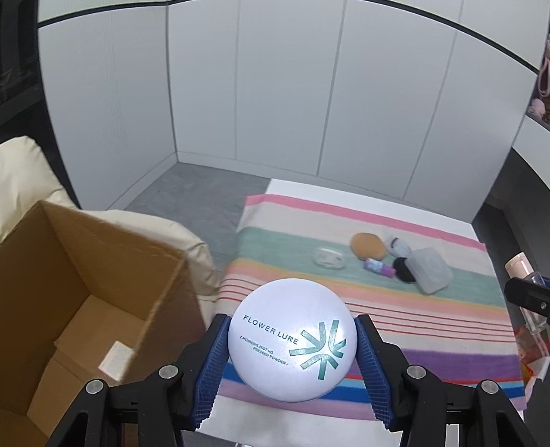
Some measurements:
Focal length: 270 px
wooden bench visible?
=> No
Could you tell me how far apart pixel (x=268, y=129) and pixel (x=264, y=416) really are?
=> 126.0 cm
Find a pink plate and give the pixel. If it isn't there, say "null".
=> null
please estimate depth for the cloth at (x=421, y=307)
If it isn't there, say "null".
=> 36.8 cm
